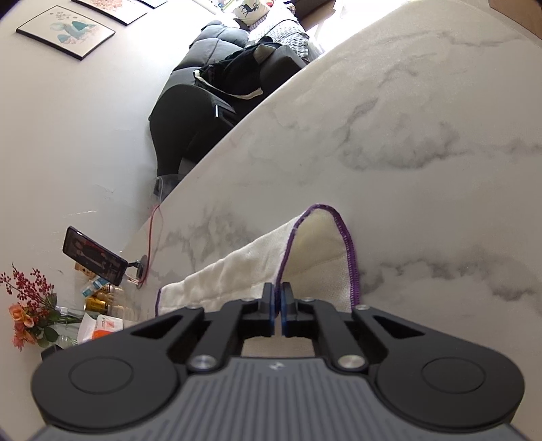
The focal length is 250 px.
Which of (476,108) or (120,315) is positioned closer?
(476,108)

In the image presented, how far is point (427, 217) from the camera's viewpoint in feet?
0.485

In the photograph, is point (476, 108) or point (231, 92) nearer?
point (476, 108)

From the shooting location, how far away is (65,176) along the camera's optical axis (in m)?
0.776

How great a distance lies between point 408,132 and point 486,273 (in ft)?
0.408

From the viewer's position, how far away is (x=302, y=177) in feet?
0.815

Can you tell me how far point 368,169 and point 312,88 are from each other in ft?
0.529

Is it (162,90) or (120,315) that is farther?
(162,90)

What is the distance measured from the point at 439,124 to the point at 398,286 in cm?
12.8

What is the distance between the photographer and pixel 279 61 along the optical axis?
0.893m

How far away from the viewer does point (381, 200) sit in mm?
177

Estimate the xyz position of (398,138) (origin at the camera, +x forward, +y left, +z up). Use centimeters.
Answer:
(18.1, -9.8, 7.2)

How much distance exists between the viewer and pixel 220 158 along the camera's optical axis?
404mm

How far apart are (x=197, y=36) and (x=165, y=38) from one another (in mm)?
582

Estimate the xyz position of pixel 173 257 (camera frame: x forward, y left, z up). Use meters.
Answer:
(0.410, 0.183, -0.053)

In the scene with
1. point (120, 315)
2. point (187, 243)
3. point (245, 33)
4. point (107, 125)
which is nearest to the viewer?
point (187, 243)

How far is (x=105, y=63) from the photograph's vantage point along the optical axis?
1.071 metres

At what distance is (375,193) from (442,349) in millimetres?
145

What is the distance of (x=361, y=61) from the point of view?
0.787ft

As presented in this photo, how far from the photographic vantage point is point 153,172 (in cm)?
116.2

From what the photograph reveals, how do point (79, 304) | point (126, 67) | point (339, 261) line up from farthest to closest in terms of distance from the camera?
point (126, 67) → point (79, 304) → point (339, 261)

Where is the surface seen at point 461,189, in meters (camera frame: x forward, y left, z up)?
(0.134, -0.121, 0.025)

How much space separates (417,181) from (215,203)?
27.8 centimetres
